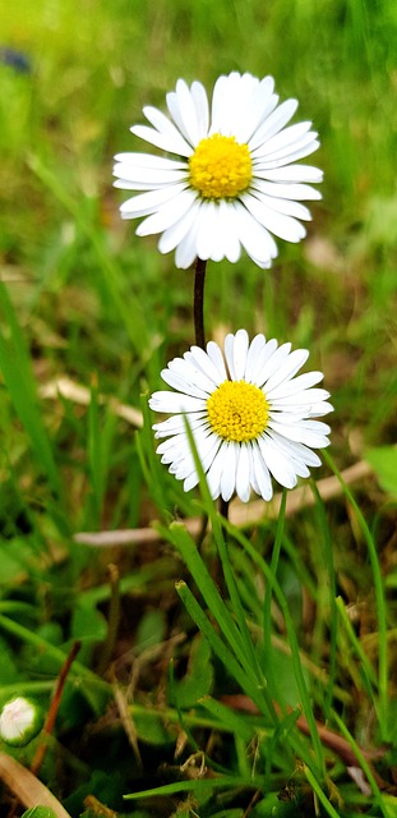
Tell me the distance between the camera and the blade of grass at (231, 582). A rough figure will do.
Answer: Approx. 122 mm
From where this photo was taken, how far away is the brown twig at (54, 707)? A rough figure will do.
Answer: Approx. 138 mm
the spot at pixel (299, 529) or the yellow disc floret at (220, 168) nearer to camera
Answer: The yellow disc floret at (220, 168)
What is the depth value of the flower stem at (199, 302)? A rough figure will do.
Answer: Approx. 133 mm
